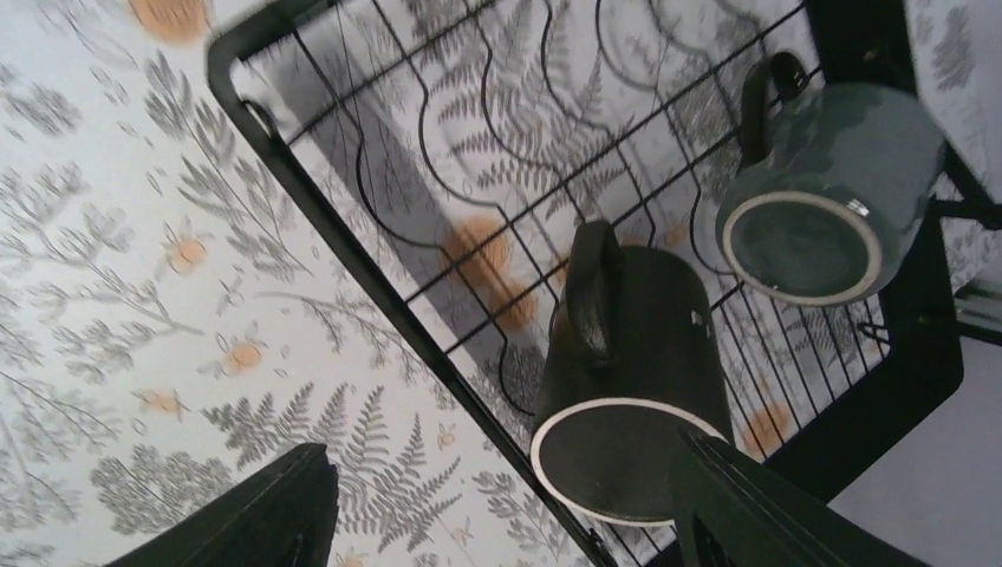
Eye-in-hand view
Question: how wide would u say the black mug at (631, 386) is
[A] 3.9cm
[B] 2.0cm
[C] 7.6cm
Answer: C

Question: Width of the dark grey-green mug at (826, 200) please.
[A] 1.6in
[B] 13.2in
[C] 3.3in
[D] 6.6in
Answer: C

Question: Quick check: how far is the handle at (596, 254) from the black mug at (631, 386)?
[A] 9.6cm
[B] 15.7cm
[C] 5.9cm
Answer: C

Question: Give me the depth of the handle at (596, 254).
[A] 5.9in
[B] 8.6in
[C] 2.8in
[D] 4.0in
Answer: B

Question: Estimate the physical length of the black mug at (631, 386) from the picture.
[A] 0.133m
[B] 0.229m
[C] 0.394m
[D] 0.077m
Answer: A

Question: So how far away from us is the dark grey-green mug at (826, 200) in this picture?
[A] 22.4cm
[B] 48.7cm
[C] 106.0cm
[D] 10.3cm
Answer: A

